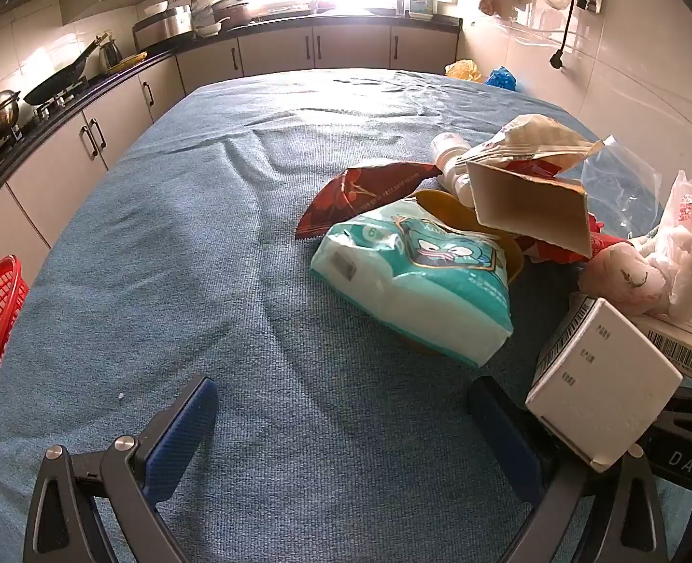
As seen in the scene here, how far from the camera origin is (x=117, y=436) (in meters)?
0.09

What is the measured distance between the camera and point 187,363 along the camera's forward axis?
114 mm

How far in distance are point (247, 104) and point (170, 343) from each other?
1.022 ft

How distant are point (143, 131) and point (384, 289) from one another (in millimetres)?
1416

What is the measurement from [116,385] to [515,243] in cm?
19.5

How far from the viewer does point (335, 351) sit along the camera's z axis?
12.0 cm

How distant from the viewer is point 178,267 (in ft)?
0.48

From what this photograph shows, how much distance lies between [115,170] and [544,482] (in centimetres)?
38.9

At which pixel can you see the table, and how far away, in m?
(177, 261), 0.149 m

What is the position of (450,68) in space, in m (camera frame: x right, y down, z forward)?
(0.339, -0.696, 0.742)

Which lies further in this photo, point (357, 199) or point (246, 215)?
point (246, 215)

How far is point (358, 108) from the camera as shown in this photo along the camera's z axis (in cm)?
28.0

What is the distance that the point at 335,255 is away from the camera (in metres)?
0.08

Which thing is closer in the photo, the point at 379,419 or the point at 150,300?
the point at 379,419

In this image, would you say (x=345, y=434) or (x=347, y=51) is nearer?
(x=345, y=434)

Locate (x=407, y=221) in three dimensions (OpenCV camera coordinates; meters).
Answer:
(0.020, -0.020, 0.095)

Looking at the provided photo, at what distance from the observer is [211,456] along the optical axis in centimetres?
9.1

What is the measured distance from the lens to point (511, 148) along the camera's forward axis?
0.352 ft
